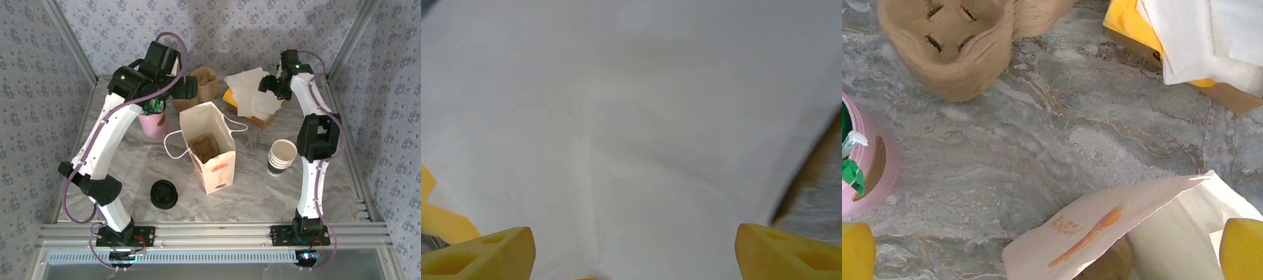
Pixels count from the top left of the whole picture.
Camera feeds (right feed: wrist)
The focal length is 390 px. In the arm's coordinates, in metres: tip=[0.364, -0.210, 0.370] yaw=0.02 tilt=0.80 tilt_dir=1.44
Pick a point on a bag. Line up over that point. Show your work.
Bag: at (1115, 230)
Going straight down, the gripper lands at: (997, 237)
Error right in the picture ≈ 0.050 m
Error up in the picture ≈ 0.004 m
Picture right, in the arm's axes = (cos(yaw), sin(yaw)) = (cos(0.02), sin(0.02)) = (1.000, 0.020)
Picture up, in the arm's axes = (-sin(yaw), cos(yaw)) = (-0.020, 1.000)
Move = error right · picture right + error up · picture up = 0.050 · (1.000, 0.020) + 0.004 · (-0.020, 1.000) = (0.050, 0.005) m
New position = tip + move = (0.364, -0.210) + (0.050, 0.005) = (0.414, -0.205) m
Distance to move = √(0.050² + 0.005²) = 0.050 m
Lined up already (within 0.02 m)? 0.050 ≥ 0.02, so no
